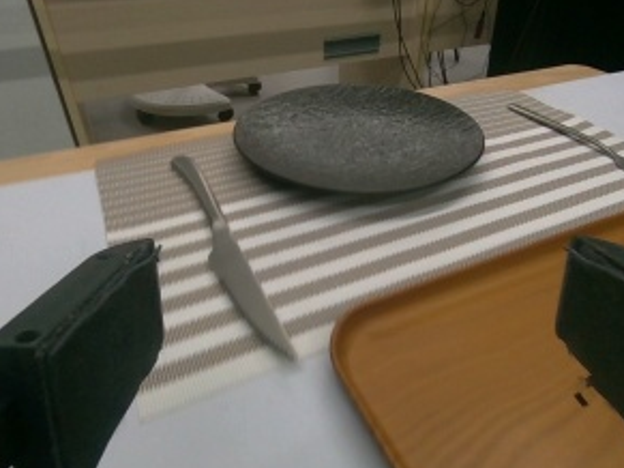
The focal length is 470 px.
Input: Can you tell how far the surface at x=500, y=282 is from the camera?
Output: I'd say 10.5 inches.
Input: What's the depth to the surface at x=528, y=385?
Output: That's 8.3 inches.
Input: From the camera, how far is the surface at x=65, y=59?
Output: I'd estimate 48.3 inches.
Input: Which of the surface at x=249, y=46 and the surface at x=477, y=185 is at the greater distance from the camera?
Output: Looks like the surface at x=249, y=46.
Input: camera distance: the surface at x=487, y=419 less than the surface at x=224, y=155?
Output: Yes.
Input: distance from the surface at x=224, y=155 to the surface at x=500, y=282?
Output: Estimated: 9.7 inches.
Input: Give me the direct distance from the surface at x=65, y=59 to the surface at x=477, y=185.
Output: Somewhere around 49.0 inches.
